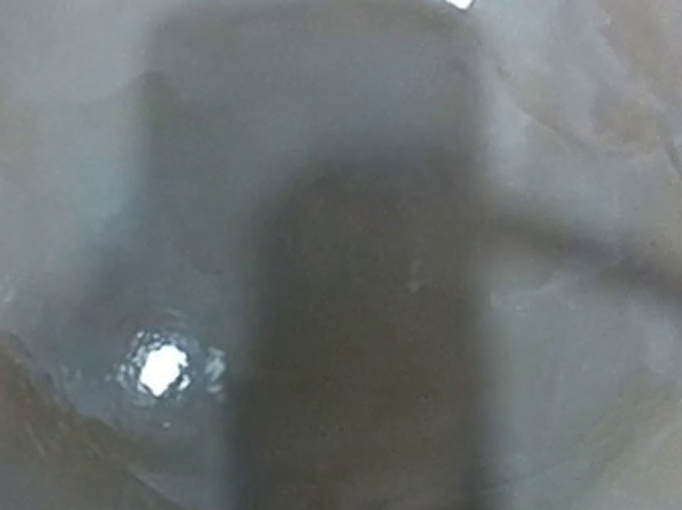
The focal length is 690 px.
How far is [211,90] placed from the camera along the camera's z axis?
72 mm

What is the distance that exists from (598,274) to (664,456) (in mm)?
28

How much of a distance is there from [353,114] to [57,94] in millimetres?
34

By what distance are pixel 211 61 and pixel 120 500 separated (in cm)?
5.9

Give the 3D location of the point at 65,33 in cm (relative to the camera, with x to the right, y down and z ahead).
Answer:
(-3.1, -2.5, 7.1)

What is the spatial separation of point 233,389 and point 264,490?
0.015 meters

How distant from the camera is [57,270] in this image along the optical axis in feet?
0.257

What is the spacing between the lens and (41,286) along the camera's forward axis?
7.9 cm

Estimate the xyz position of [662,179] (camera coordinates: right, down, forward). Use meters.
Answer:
(0.036, -0.009, 0.071)

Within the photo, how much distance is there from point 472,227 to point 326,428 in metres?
0.030

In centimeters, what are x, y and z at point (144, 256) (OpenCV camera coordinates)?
(-2.3, 0.0, 7.7)

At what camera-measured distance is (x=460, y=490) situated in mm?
83

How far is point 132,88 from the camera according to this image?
0.238 feet

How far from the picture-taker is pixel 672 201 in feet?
0.236

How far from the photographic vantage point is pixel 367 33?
70 mm

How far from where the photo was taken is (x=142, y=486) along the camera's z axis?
86mm

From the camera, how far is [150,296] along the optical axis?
7.9 cm
